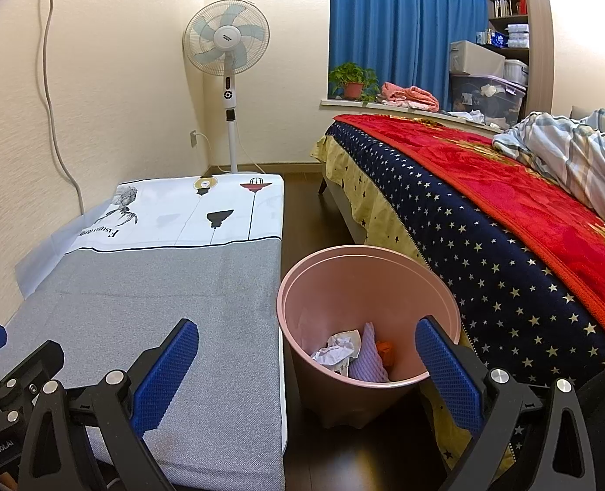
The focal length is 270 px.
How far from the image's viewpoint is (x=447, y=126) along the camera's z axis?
1624 millimetres

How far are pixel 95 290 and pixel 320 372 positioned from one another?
0.357 metres

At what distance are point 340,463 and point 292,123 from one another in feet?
5.585

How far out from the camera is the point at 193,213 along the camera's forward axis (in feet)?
1.760

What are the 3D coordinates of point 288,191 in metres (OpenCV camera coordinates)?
(-0.081, -0.312, 1.542)

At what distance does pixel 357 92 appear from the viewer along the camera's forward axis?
1698 mm

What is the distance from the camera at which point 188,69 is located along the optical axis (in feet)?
3.678

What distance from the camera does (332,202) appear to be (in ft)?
4.712

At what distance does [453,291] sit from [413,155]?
0.297 m

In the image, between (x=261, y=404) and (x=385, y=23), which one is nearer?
(x=261, y=404)

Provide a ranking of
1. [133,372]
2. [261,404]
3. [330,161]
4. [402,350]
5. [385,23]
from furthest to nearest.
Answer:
[385,23]
[330,161]
[402,350]
[261,404]
[133,372]

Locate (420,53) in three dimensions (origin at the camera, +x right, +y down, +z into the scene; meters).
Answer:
(1.082, -1.774, 1.824)

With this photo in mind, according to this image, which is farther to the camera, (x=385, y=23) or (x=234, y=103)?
(x=385, y=23)

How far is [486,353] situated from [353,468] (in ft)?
1.148

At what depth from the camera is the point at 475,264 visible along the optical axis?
0.289m

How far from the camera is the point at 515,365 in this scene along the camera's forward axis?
0.646 ft

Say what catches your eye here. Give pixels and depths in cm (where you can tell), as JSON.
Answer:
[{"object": "bed", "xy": [503, 232], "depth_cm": 25.7}, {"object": "standing fan", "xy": [227, 44], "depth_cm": 100.3}, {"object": "pink bin", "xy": [393, 267], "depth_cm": 42.9}, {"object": "grey cable", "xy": [47, 93]}]

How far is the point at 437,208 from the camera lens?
373mm
